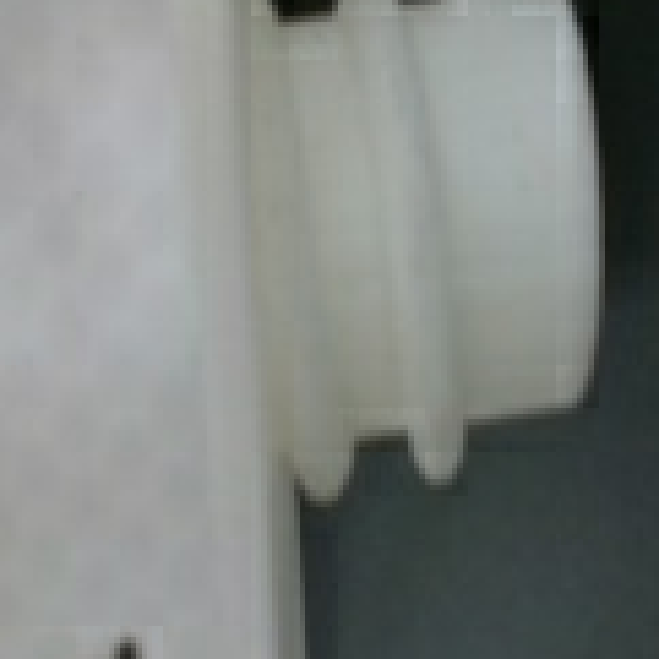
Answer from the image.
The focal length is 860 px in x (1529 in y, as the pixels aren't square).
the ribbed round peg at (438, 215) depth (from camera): 0.07 m
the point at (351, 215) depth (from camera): 0.07 m
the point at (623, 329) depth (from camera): 0.11 m
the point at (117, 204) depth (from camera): 0.10 m
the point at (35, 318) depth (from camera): 0.10 m
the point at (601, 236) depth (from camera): 0.11 m
